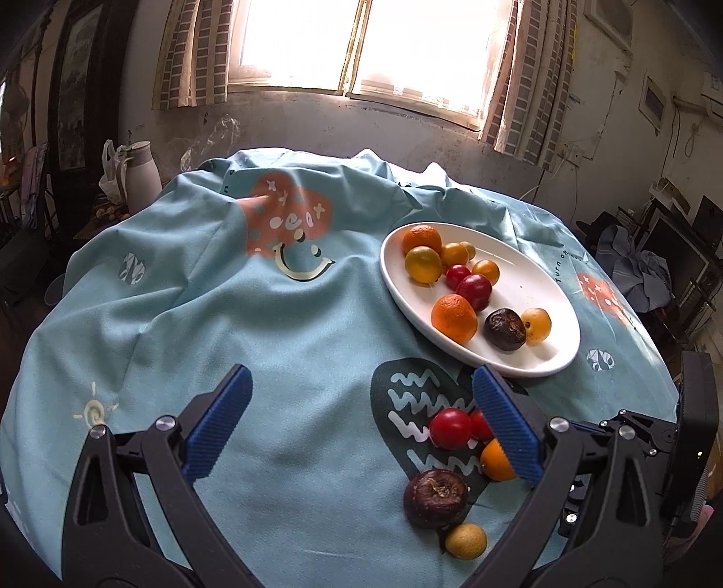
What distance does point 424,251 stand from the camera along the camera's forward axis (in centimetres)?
28.9

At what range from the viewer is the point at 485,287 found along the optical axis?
10.37 inches

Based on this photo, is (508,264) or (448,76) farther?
(448,76)

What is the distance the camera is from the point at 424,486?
134 mm

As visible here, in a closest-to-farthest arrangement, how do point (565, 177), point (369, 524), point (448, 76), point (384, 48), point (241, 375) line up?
point (241, 375), point (369, 524), point (384, 48), point (448, 76), point (565, 177)

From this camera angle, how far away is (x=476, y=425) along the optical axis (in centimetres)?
17.3

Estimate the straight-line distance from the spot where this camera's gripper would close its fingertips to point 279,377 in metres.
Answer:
0.089

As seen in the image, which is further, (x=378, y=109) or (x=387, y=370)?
(x=378, y=109)

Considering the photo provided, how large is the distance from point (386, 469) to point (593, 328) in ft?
1.097

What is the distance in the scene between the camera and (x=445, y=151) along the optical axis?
3.270 ft

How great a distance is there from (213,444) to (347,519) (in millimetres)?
110

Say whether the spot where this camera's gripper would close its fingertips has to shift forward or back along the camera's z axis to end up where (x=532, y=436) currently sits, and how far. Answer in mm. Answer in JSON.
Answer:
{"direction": "back", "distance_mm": 67}

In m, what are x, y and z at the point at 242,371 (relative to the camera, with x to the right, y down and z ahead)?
(-0.049, 0.035, 0.104)

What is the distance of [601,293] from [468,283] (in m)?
0.349

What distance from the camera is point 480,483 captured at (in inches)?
5.94

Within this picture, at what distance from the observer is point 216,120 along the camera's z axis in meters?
0.885

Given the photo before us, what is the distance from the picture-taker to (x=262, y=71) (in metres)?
0.784

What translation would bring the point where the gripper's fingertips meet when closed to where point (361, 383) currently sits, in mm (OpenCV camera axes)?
(0, 36, 65)

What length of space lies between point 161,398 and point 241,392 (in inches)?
4.51

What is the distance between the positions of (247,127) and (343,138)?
1.309 feet

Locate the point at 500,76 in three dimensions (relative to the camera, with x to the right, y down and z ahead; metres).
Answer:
(0.488, -0.740, 0.676)

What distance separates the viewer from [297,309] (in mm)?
239

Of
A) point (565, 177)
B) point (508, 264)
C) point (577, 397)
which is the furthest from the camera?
point (565, 177)

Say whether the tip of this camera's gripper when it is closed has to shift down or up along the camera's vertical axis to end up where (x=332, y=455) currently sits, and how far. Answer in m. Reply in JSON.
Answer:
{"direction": "down", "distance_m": 0.075}

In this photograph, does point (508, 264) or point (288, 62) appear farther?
point (288, 62)

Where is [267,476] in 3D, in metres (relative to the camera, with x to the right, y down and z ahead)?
(-0.058, 0.117, 0.135)

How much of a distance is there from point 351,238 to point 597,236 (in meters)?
1.193
